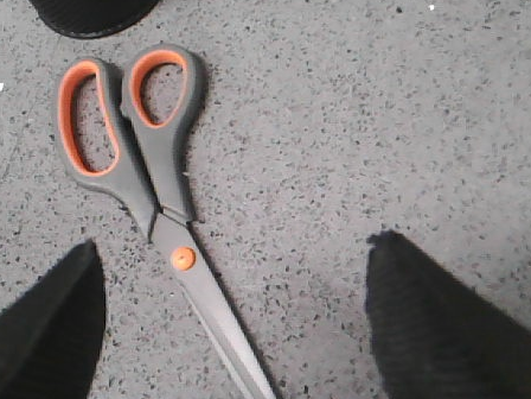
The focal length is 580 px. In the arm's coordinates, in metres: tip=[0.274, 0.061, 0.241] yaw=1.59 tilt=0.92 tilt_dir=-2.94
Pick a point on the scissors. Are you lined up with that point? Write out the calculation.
Scissors: at (144, 176)
Going straight down, the gripper lands at: (322, 367)
Gap right in the picture ≈ -0.071 m
Gap up in the picture ≈ 0.084 m
Picture right, in the arm's axes = (cos(yaw), sin(yaw)) = (cos(1.59), sin(1.59)) = (-0.019, 1.000)
Picture up, in the arm's axes = (-sin(yaw), cos(yaw)) = (-1.000, -0.019)
Move = gap right × picture right + gap up × picture up = -0.071 × (-0.019, 1.000) + 0.084 × (-1.000, -0.019) = (-0.083, -0.073) m
New position = tip + move = (0.274, 0.061) + (-0.083, -0.073) = (0.191, -0.012) m
Length of the move = √((-0.083)² + (-0.073)²) = 0.111 m
Lined up (within 0.02 m)? 0.111 ≥ 0.02, so no
